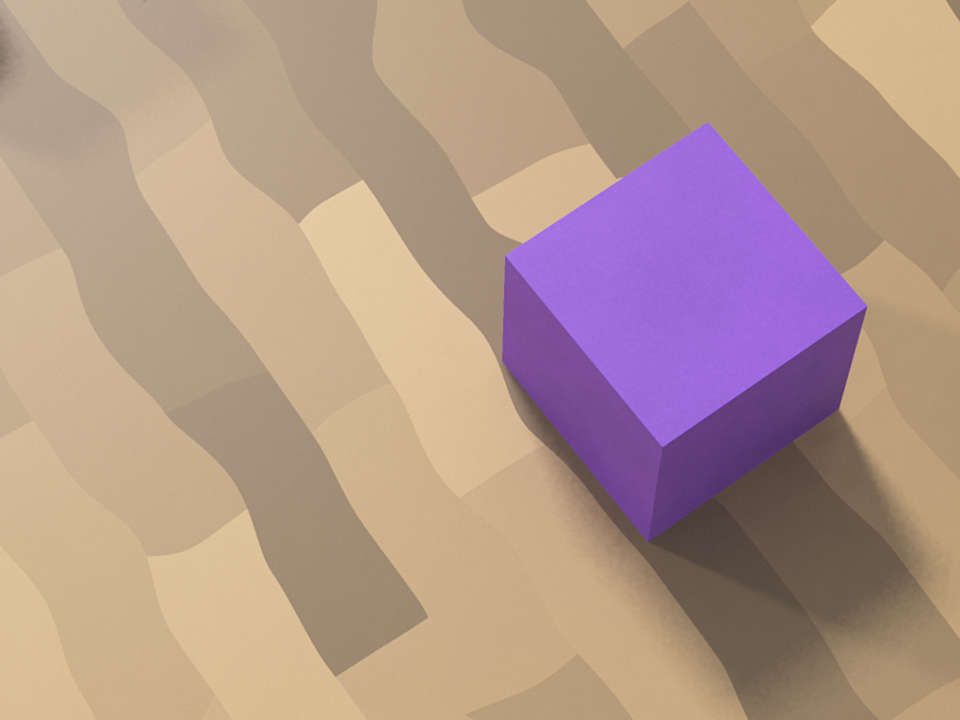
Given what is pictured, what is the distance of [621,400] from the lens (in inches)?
22.64

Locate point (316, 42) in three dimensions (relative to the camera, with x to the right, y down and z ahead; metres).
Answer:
(-0.034, -0.067, 0.659)

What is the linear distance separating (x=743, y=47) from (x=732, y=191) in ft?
0.251

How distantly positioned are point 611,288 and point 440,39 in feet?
0.326

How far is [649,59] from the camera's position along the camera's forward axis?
25.91 inches

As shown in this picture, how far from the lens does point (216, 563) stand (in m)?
0.611

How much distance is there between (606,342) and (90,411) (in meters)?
0.112

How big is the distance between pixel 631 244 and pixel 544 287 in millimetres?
19

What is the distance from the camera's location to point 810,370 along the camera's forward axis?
0.591m

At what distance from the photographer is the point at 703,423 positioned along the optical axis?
1.885 feet

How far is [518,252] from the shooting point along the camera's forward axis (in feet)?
1.922

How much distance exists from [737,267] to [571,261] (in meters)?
0.031

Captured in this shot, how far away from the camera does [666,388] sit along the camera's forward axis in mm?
575

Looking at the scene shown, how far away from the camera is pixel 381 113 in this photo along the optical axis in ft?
2.141

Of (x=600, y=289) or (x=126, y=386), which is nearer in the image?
(x=600, y=289)

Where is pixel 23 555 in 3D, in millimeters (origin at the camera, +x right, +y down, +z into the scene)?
(-89, 38, 612)

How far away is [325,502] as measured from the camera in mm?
617

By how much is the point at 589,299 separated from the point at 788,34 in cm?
10.7

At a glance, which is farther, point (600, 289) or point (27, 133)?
point (27, 133)

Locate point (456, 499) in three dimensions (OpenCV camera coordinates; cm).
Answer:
(-0.5, 2.7, 61.7)
